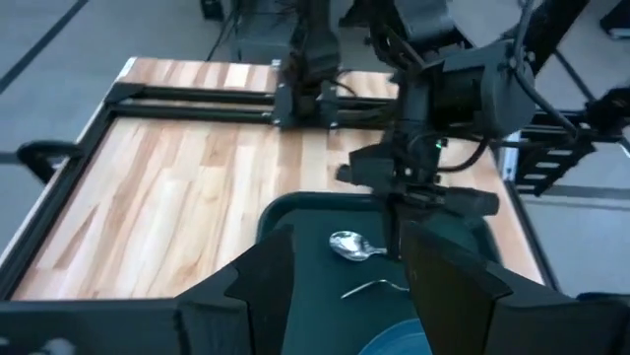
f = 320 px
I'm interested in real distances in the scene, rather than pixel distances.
The straight-line distance between the point at (216, 334) and the point at (16, 68) is 2908 mm.
Seen from the camera, the point at (16, 68) lies at a depth of 2062 mm.
Depth comparison of the point at (94, 35) and the point at (103, 328): the farther is the point at (94, 35).
